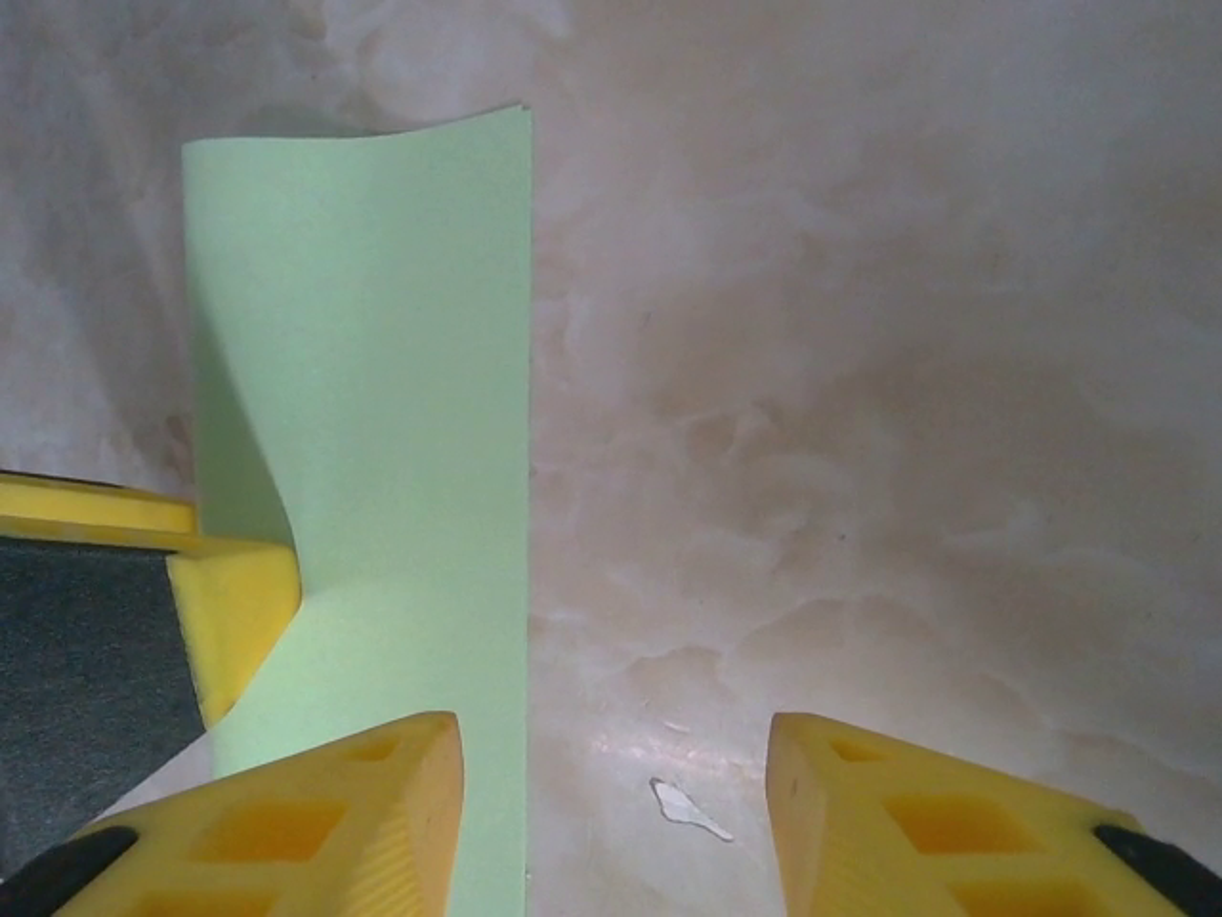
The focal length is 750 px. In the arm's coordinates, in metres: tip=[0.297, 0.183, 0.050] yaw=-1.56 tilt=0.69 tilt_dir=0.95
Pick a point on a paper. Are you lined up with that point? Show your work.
Paper: at (358, 268)
Where the gripper would land, going straight down: (747, 663)
Gap right in the image ≈ -0.093 m
Gap up in the image ≈ 0.076 m
Image right, in the arm's axes = (cos(yaw), sin(yaw)) = (cos(-1.56), sin(-1.56)) = (0.011, -1.000)
Image up, in the arm's axes = (-sin(yaw), cos(yaw)) = (1.000, 0.011)
Move = gap right · image right + gap up · image up = -0.093 · (0.011, -1.000) + 0.076 · (1.000, 0.011) = (0.075, 0.094) m
Target = tip + move = (0.297, 0.183) + (0.075, 0.094) = (0.372, 0.277) m
Length of the move = √(0.075² + 0.094²) = 0.120 m
Lined up (within 0.02 m)? 0.120 ≥ 0.02, so no
